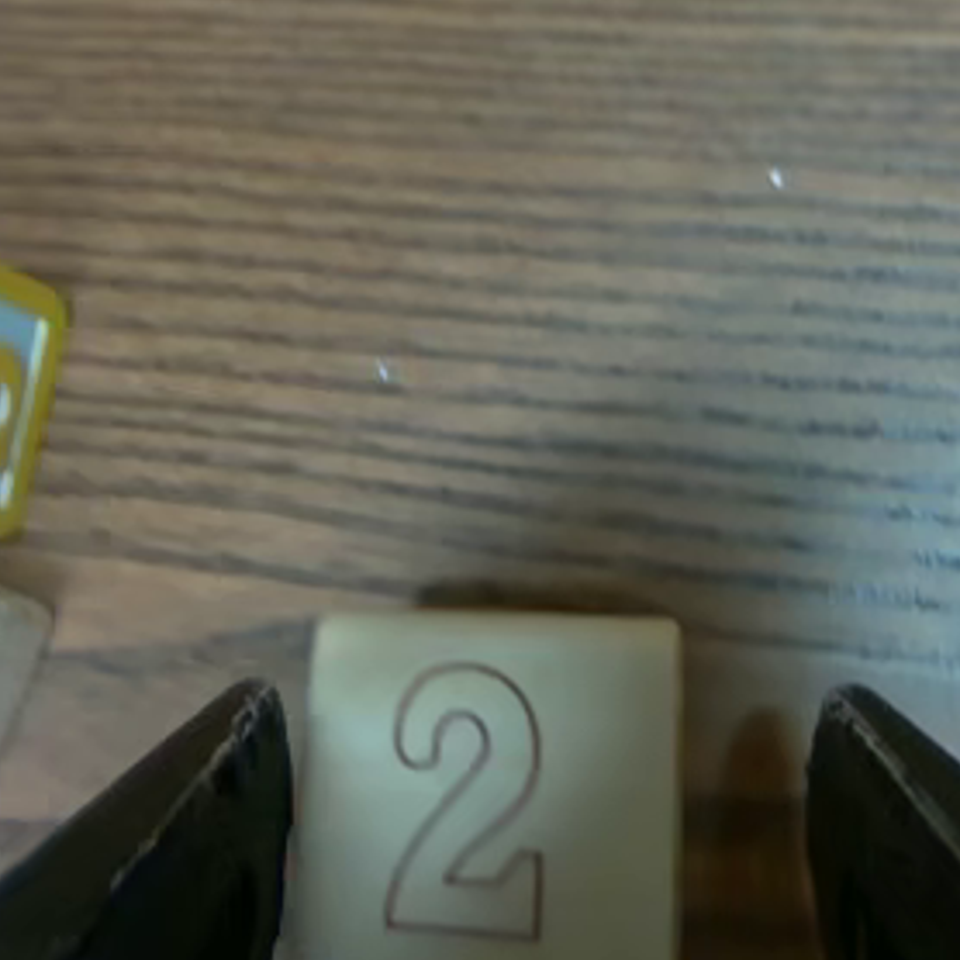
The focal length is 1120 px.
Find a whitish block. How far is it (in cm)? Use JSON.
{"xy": [488, 802], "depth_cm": 9.1}
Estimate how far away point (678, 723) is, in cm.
9.3
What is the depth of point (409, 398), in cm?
13.0
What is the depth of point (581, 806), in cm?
9.0
